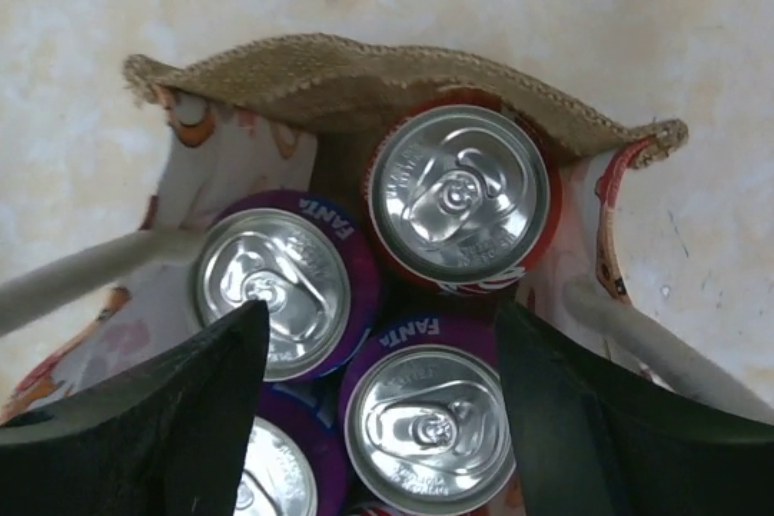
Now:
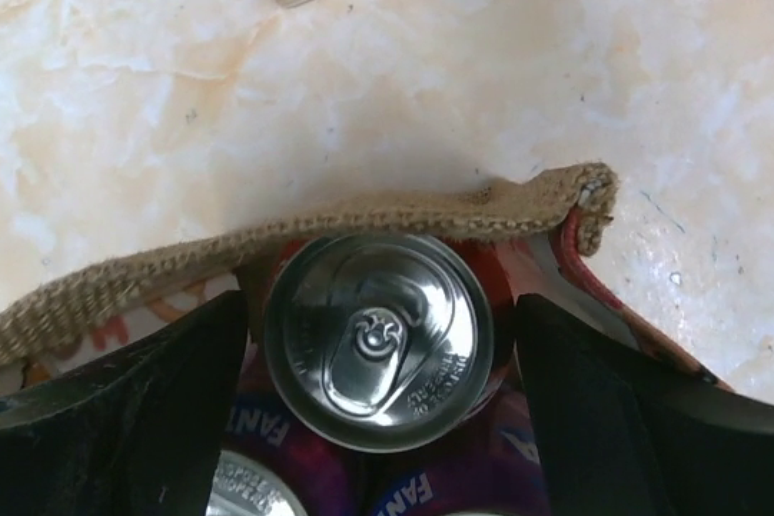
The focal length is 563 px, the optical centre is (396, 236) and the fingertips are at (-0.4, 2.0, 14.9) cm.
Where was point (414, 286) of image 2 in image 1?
[501, 170]
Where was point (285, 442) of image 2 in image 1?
[347, 241]
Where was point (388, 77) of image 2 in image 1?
[506, 35]
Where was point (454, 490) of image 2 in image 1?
[455, 335]
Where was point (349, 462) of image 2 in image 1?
[384, 285]
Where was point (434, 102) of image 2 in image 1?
[534, 68]
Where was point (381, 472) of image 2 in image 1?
[403, 306]
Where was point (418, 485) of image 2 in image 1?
[430, 323]
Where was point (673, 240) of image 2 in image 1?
[676, 259]
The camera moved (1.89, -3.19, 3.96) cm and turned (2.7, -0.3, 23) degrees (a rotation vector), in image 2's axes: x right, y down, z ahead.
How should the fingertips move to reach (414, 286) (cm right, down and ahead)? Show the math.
In image 1: (501, 170)
Lens distortion: small
Corrected for the turn = (501, 170) rotated by (-2.7, 0.3, -23) degrees = (475, 160)
Parallax in y = 160 - 286 = -126 px
Pixels from centre = 160 - 236 = -76 px
Depth = (focal length · move down - pixels from centre · move ahead) / parallax = (563 · (-3.19) - (-76) · 3.96) / (-126) = (-1795.97 - (-300.96)) / (-126) = -1495.01 / (-126) = 11.9 cm
Right of the camera = (x - centre x) · depth / focal length = (414 - 396) · 11.9 / 563 = 0.4 cm
Down from the camera = (y - centre y) · depth / focal length = (286 - 236) · 11.9 / 563 = 1.1 cm
Offset = (right, down, depth) - fingertips = (0.4, 1.1, 11.9) - (-0.4, 2.0, 14.9) = (0.8, -0.9, -3.0) cm
Between the fingers? no
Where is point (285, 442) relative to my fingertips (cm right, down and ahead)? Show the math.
In image 1: (347, 241)
Lens distortion: small
Corrected for the turn = (347, 241) rotated by (-2.7, 0.3, -23) degrees = (361, 285)
Parallax in y = 285 - 442 = -157 px
Pixels from centre = 285 - 236 = 49 px
Depth = (focal length · move down - pixels from centre · move ahead) / parallax = (563 · (-3.19) - 49 · 3.96) / (-157) = (-1795.97 - 194.04) / (-157) = -1990.01 / (-157) = 12.7 cm
Right of the camera = (x - centre x) · depth / focal length = (285 - 396) · 12.7 / 563 = -2.5 cm
Down from the camera = (y - centre y) · depth / focal length = (442 - 236) · 12.7 / 563 = 4.6 cm
Offset = (right, down, depth) - fingertips = (-2.5, 4.6, 12.7) - (-0.4, 2.0, 14.9) = (-2.1, 2.6, -2.2) cm
Between the fingers? maybe
